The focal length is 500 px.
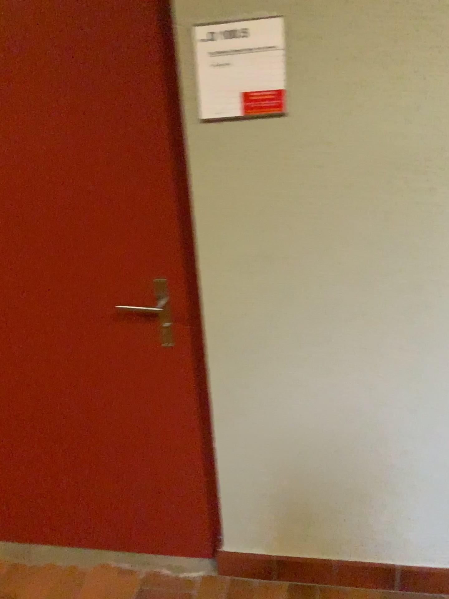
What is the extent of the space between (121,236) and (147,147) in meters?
0.26

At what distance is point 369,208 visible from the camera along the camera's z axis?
49.2 inches

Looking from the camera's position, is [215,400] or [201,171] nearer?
[201,171]

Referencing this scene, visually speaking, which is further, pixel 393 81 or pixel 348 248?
pixel 348 248

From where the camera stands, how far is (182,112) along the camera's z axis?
129 cm

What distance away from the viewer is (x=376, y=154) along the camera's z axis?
1.20 metres

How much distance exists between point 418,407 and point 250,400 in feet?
1.59

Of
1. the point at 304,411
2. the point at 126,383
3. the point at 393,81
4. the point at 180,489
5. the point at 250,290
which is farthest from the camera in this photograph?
the point at 180,489

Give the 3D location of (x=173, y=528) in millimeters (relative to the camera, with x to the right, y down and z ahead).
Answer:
(-183, 853, 1797)

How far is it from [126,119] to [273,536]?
1395 mm

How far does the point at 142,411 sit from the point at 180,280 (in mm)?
487

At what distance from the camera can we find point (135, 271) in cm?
146

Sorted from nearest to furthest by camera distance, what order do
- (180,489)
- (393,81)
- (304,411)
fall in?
(393,81) → (304,411) → (180,489)

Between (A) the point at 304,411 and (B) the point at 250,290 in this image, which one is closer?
(B) the point at 250,290

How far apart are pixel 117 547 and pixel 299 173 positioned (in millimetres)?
1529

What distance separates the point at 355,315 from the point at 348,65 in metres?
0.63

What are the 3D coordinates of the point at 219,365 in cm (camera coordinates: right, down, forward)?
(-1, 22, 151)

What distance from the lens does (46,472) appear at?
1.81 m

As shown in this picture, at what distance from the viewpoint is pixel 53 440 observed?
1.75 meters

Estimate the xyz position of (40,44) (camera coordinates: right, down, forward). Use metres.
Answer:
(-0.48, -0.64, 1.29)

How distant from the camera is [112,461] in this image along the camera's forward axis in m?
1.73

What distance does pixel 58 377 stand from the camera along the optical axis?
1.65 metres

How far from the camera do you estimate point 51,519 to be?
1.89 metres
